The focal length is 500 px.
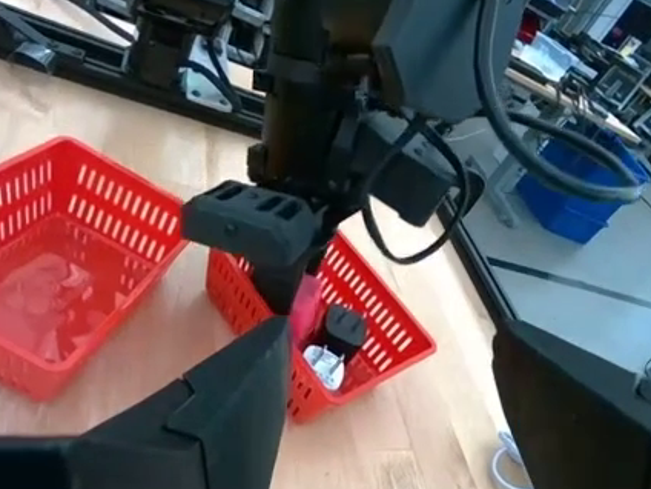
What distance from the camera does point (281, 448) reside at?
306mm

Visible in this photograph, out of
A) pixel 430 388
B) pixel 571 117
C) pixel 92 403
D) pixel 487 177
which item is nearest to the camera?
pixel 92 403

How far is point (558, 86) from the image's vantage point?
242.4cm

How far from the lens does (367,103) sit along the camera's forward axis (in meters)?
0.260

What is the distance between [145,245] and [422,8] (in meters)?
0.263

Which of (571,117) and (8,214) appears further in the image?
(571,117)

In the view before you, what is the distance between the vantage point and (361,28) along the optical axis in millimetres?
196

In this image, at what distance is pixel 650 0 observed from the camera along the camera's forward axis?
4.288 metres

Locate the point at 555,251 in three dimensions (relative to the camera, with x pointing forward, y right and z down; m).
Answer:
(2.903, 1.361, 0.041)

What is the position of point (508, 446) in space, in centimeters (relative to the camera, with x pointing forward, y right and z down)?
(37.0, 13.9, 15.3)

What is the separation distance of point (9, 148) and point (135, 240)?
13.2 cm

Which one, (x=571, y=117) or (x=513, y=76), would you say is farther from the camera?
(x=571, y=117)

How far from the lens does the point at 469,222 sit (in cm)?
268.7

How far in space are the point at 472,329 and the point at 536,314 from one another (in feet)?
6.567

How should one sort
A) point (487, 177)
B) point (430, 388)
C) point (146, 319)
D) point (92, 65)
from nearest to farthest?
point (146, 319), point (430, 388), point (92, 65), point (487, 177)

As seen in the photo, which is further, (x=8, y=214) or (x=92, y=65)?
(x=92, y=65)

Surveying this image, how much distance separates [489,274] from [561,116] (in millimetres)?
2550

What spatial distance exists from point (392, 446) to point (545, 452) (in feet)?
0.929

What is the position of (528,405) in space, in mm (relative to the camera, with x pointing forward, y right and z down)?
(86, 36, 28)

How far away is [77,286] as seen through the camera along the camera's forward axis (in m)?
0.326

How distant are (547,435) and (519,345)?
0.053ft

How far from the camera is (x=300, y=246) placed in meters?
0.227

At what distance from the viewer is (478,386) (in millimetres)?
430
